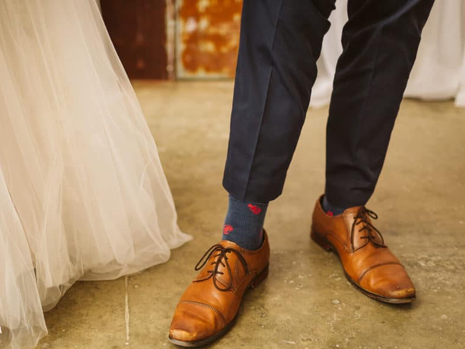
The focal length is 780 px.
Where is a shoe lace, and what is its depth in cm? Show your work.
Location: (219, 261)
Edge pixels: (198, 262), (248, 266)
Apparent span = √((248 - 198)² + (266 - 262)²) = 50 px
True span ≈ 9.9 cm
Distance from the camera = focal length × true span / apparent span = 780 × 9.9 / 50 = 154.4 cm
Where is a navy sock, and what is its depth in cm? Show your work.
Location: (244, 224)
Edge pixels: (242, 201), (247, 249)
Apparent span = √((247 - 242)² + (249 - 201)²) = 48 px
True span ≈ 9.4 cm
Distance from the camera = focal length × true span / apparent span = 780 × 9.4 / 48 = 152.8 cm
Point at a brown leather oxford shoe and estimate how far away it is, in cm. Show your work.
Location: (217, 292)
Edge pixels: (178, 345), (264, 231)
Apparent span = √((264 - 178)² + (345 - 231)²) = 143 px
True span ≈ 26.9 cm
Distance from the camera = focal length × true span / apparent span = 780 × 26.9 / 143 = 146.7 cm
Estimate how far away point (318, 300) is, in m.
1.53
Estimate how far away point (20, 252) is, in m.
1.41
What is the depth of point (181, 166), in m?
2.19
